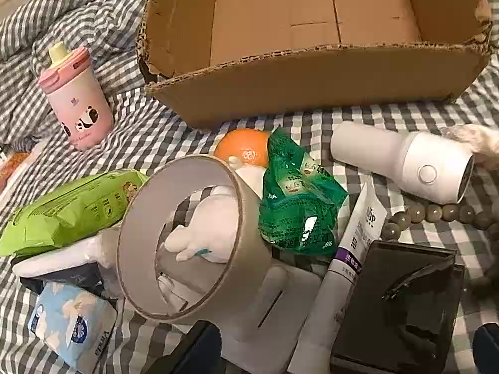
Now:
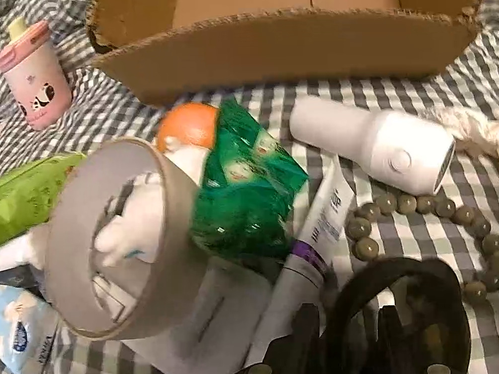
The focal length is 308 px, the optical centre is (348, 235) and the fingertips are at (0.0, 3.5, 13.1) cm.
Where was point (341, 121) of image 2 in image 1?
[374, 143]
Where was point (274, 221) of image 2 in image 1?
[325, 226]
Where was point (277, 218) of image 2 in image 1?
[327, 224]
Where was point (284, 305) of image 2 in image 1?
[330, 301]
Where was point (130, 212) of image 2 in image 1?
[197, 218]
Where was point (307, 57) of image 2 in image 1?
[341, 86]
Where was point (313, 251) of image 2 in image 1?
[353, 257]
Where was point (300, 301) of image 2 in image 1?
[342, 299]
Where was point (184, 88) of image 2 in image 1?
[230, 115]
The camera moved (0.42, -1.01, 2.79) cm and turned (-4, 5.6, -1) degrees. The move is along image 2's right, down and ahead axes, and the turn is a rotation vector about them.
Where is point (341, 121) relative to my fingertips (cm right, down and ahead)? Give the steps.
Match in image 1: (374, 143)
Lens distortion: small
Without the rotation = (374, 143) rotated by (4, -5.6, 1) degrees = (346, 120)
Shift in x = 346 − 341 = 5 px, too small to triangulate
Depth ≈ 16.9 cm
Right of the camera ≈ -0.4 cm
Down from the camera ≈ -6.6 cm
From the fingertips = (right, down, depth) − fingertips = (-0.4, -6.6, 16.9) − (0.0, 3.5, 13.1) = (-0.4, -10.1, 3.8) cm
Between the fingers? no
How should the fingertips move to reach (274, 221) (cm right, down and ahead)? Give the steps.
Match in image 1: (325, 226)
Lens distortion: small
Without the rotation = (325, 226) rotated by (4, -5.6, 1) degrees = (295, 203)
Shift in x = 295 − 274 = 21 px
Pixels from centre = 295 − 348 = -53 px
Depth = (focal length × move right − pixels from centre × move ahead) / shift = (308 × 0.42 − (-53) × 2.79) / 21 = (129.36 − (-147.87)) / 21 = 277.23 / 21 = 13.2 cm
Right of the camera = (x − centre x) × depth / focal length = (274 − 348) × 13.2 / 308 = -3.2 cm
Down from the camera = (y − centre y) × depth / focal length = (221 − 235) × 13.2 / 308 = -0.6 cm
From the fingertips = (right, down, depth) − fingertips = (-3.2, -0.6, 13.2) − (0.0, 3.5, 13.1) = (-3.2, -4.1, 0.1) cm
Between the fingers? no
